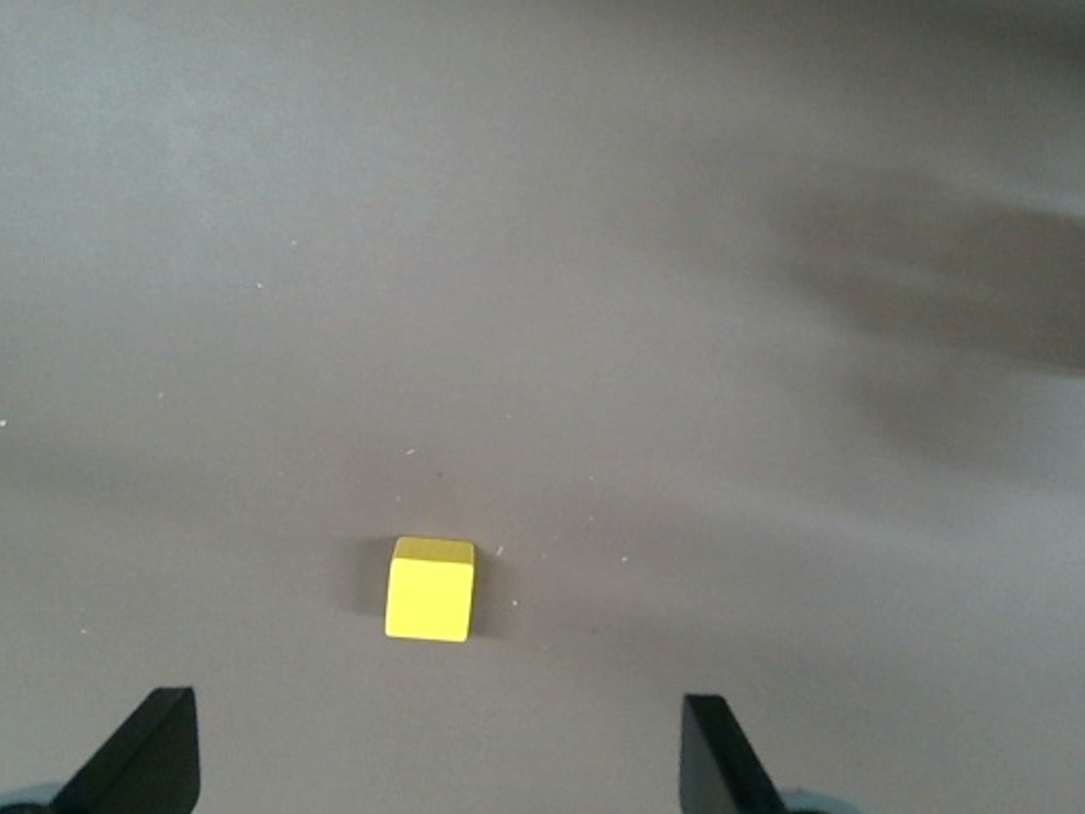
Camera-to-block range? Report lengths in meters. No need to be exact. 0.50 m
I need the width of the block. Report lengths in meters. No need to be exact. 0.05 m
